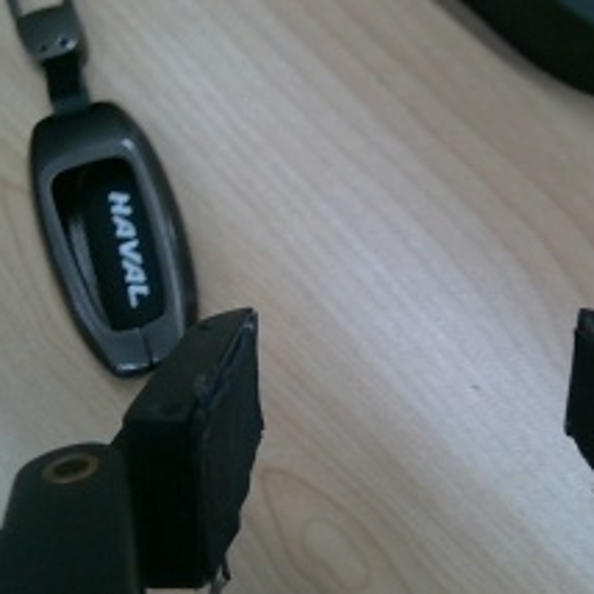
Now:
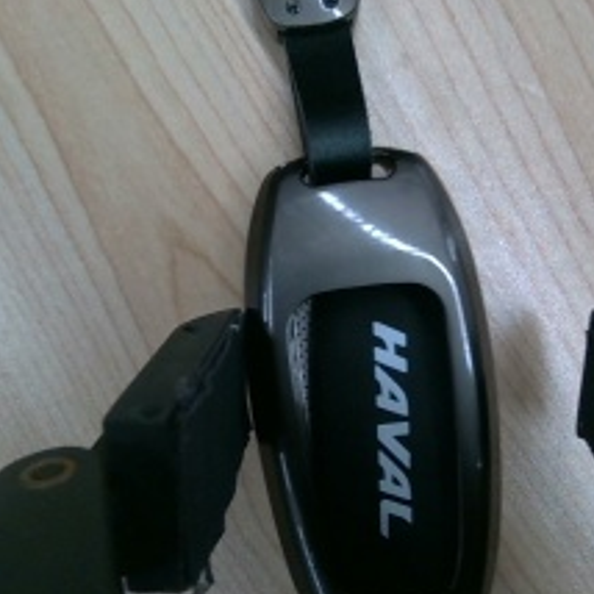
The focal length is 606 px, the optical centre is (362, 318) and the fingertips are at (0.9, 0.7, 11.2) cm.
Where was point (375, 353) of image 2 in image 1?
[111, 207]
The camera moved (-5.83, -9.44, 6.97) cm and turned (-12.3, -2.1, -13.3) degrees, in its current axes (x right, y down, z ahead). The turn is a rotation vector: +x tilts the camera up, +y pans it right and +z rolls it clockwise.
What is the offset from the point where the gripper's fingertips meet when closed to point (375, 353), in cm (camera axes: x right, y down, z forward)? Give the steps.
Same point in image 1: (111, 207)
Lens distortion: small
With the camera's turn undone = (111, 207) rotated by (12.3, 2.1, 13.3) degrees = (168, 11)
Parallax in y = 11 - 353 = -342 px
Pixels from centre = 11 - 318 = -307 px
Depth = (focal length * move down - pixels from centre * move ahead) / parallax = (606 * (-9.44) - (-307) * 6.97) / (-342) = (-5720.64 - (-2139.79)) / (-342) = -3580.85 / (-342) = 10.5 cm
Right of the camera = (x - centre x) * depth / focal length = (375 - 362) * 10.5 / 606 = 0.2 cm
Down from the camera = (y - centre y) * depth / focal length = (353 - 318) * 10.5 / 606 = 0.6 cm
Offset = (right, down, depth) - fingertips = (0.2, 0.6, 10.5) - (0.9, 0.7, 11.2) = (-0.7, -0.1, -0.7) cm
Between the fingers? yes
